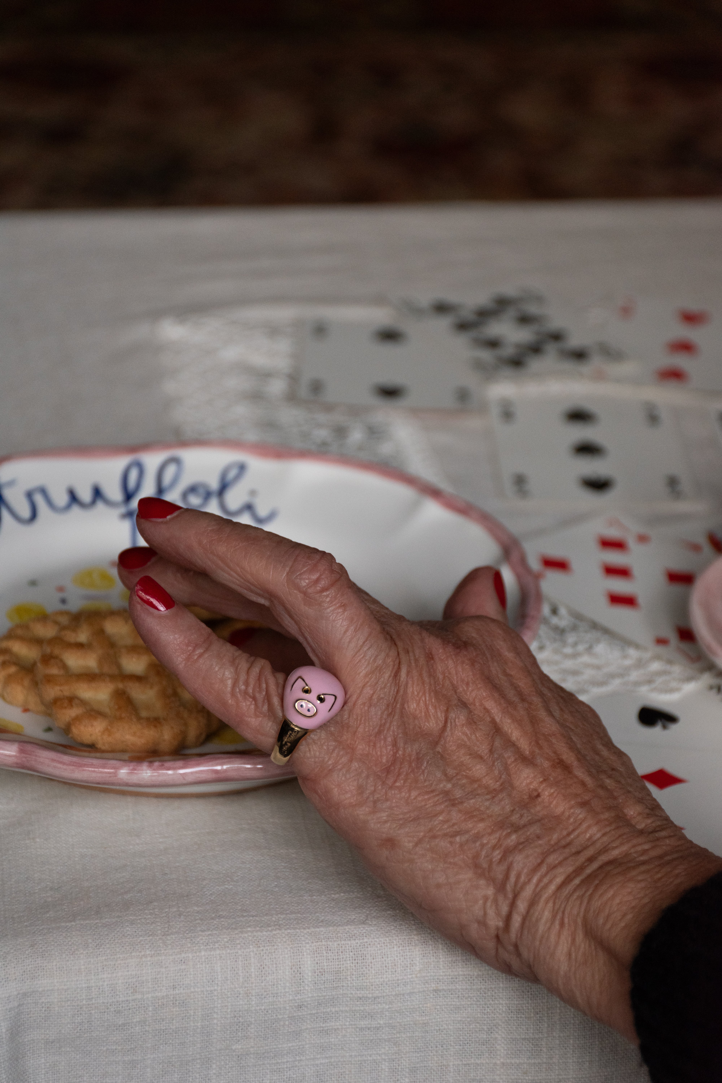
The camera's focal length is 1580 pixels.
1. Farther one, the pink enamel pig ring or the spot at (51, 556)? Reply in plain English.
the spot at (51, 556)
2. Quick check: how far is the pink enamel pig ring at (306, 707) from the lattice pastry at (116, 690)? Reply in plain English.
Straight line: 73mm.
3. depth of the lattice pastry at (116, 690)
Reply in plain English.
About 456mm from the camera.
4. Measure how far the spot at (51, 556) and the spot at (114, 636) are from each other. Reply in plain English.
roughly 74mm
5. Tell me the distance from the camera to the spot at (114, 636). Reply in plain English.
It's roughly 482mm from the lens.
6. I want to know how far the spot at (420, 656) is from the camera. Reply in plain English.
Its depth is about 428mm.
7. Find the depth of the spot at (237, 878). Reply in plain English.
The spot at (237, 878) sits about 429mm away.
